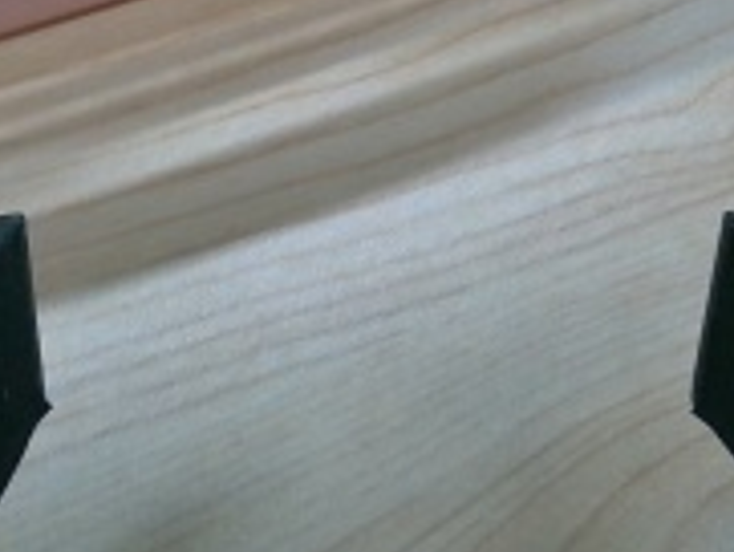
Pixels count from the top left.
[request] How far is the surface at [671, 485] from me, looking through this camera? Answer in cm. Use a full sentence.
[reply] The distance between the lens and the surface at [671, 485] is 12.3 centimeters.
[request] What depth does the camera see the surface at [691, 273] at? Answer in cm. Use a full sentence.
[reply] Seen from the camera, the surface at [691, 273] lies at a depth of 13.8 centimeters.
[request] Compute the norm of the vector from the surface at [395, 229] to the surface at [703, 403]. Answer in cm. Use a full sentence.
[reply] The straight-line distance between the surface at [395, 229] and the surface at [703, 403] is 5.1 centimeters.
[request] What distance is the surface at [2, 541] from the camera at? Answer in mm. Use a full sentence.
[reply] The camera is separated from the surface at [2, 541] by 115 millimeters.
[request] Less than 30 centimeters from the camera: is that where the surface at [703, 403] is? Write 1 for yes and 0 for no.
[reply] 1
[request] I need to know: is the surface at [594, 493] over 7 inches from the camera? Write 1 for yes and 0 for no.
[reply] 0
